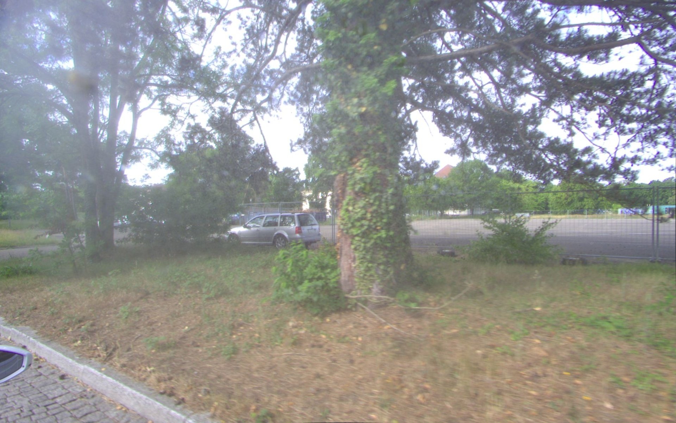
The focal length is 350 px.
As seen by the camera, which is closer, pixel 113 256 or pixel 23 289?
pixel 23 289

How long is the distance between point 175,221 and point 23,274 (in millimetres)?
3581

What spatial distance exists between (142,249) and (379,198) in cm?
1042

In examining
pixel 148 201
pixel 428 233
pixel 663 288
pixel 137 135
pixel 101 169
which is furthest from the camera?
pixel 428 233

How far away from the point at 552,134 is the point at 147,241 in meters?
12.2

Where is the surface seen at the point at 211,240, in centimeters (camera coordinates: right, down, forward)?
(-427, 72, 1158)

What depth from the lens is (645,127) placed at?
6.90 meters

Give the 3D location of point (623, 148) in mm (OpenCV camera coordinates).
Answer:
(6157, -1447, 7464)

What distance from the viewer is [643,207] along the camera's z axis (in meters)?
8.01

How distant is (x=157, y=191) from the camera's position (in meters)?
10.3

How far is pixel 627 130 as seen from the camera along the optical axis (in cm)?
742

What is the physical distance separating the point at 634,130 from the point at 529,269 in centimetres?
346

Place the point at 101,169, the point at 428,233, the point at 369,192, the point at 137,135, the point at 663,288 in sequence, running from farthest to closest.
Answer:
1. the point at 428,233
2. the point at 137,135
3. the point at 101,169
4. the point at 663,288
5. the point at 369,192

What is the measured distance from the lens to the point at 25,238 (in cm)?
1889

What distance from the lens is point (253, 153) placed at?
433 inches

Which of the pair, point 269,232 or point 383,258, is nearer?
point 383,258

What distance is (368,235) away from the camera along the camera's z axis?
397 cm

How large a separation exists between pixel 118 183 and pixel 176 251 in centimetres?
276

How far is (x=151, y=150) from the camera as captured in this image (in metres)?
12.2

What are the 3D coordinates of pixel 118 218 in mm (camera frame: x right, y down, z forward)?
(-6274, 4, 9852)

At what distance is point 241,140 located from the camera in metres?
10.1

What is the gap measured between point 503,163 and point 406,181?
8.66m

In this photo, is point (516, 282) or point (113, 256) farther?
point (113, 256)
